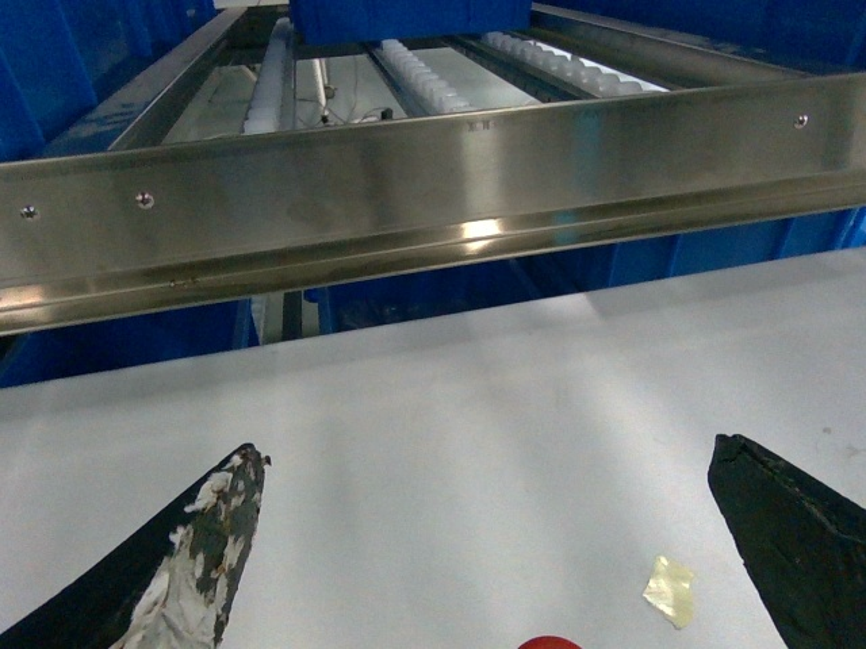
### Should the TCP slide left or right to align with the steel shelf rail at (x=115, y=233)?
left

### if the hand moves 4 inches straight ahead, does it still fall short of the steel shelf rail at (x=115, y=233)
yep

